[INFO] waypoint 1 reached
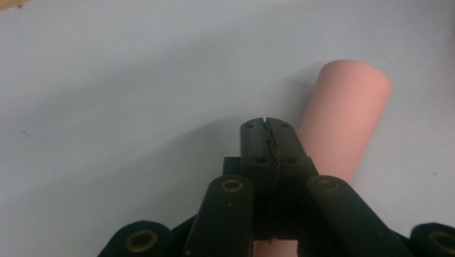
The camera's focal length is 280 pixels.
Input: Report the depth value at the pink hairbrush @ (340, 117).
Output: 10.2 cm
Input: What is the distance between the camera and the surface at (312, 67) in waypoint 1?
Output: 13.8 cm
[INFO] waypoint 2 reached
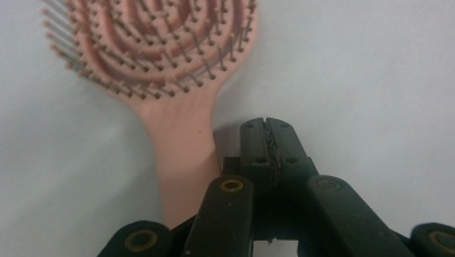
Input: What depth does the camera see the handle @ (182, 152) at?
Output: 8.8 cm
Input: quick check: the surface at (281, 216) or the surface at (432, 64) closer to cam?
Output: The surface at (281, 216)
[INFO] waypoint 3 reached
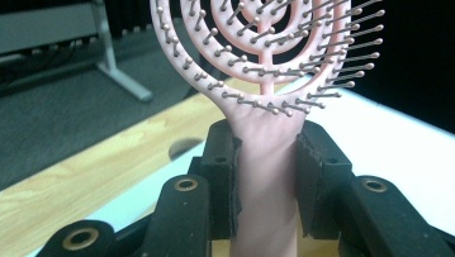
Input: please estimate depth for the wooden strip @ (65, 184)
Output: 27.8 cm
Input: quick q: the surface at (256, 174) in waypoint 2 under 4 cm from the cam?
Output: No
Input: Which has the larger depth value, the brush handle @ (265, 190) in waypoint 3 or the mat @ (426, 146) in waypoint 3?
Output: The mat
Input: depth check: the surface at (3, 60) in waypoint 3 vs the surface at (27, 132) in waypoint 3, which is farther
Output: The surface at (3, 60) in waypoint 3
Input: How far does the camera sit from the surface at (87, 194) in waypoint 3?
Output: 27.1 cm
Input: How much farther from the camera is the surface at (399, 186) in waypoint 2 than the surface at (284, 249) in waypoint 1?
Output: 2.9 cm
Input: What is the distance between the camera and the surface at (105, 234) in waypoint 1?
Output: 11.9 cm
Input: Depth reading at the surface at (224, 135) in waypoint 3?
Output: 9.2 cm
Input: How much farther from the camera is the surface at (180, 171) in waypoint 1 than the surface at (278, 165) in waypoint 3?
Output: 3.3 cm
